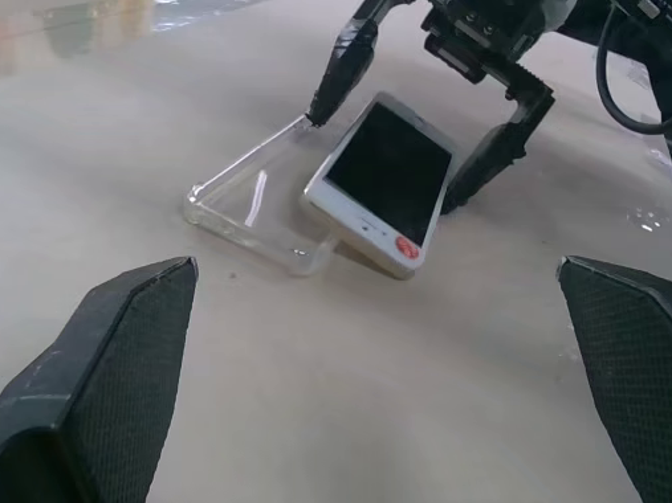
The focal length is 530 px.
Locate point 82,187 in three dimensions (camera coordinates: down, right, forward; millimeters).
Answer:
(-23, -91, 186)

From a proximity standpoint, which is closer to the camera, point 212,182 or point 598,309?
point 598,309

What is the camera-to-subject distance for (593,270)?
89mm

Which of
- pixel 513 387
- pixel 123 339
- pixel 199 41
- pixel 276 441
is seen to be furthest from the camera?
pixel 199 41

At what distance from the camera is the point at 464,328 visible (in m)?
0.184

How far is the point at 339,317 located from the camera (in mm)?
173

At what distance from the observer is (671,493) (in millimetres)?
68

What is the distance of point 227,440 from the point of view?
0.127m

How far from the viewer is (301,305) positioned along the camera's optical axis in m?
0.173

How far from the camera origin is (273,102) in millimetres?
280

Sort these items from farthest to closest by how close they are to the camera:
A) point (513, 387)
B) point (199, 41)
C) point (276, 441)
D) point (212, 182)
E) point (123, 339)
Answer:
1. point (199, 41)
2. point (212, 182)
3. point (513, 387)
4. point (276, 441)
5. point (123, 339)

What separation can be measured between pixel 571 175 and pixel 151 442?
0.301 m

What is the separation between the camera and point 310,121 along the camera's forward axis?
0.860 ft

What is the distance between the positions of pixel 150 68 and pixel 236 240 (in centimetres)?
14.0

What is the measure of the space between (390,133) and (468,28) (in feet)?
0.190

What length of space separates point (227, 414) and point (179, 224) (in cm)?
8.0

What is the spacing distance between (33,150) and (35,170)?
0.044 feet

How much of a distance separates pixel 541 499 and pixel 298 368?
0.073 metres

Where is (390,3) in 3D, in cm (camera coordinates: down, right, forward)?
(-11.6, 2.5, 24.3)

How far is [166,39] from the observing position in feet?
1.008

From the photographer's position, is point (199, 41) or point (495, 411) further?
point (199, 41)

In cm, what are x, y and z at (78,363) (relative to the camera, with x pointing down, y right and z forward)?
(1.3, -3.1, 6.2)
